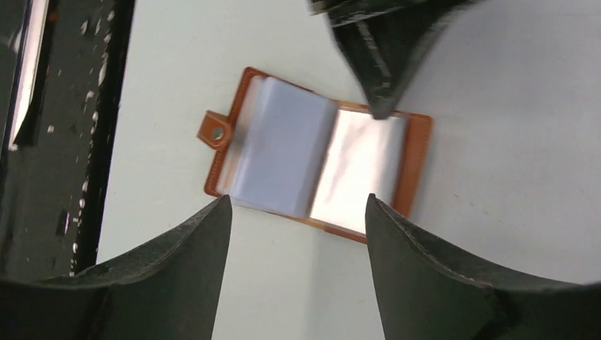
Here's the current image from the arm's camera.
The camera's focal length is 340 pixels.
- Is the surface at (143, 291) or is the surface at (258, 139) the farther one from the camera?
- the surface at (258, 139)
- Quick one: depth of the surface at (556, 261), in millimeters?
- approx. 298 mm
- How far into the scene is the surface at (339, 146), counting from the camera, in millimeters?
- approx. 282 mm
- Give the depth of the surface at (295, 272) relative to the camera. In millimeters, please.
- approx. 273 mm
- Could you estimate how far the surface at (413, 196) is from the camera, in millimeters?
- approx. 286 mm
- Where along the depth axis is the surface at (284, 166), counting from the camera, in millimeters?
- approx. 276 mm
